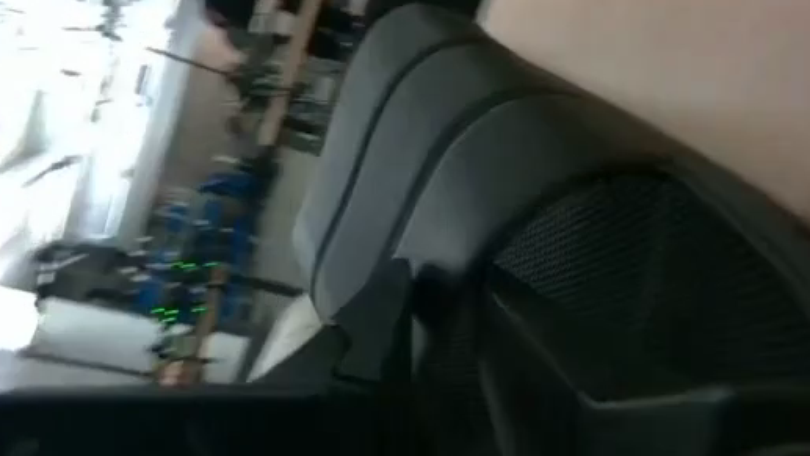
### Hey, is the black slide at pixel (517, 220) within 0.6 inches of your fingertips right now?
no

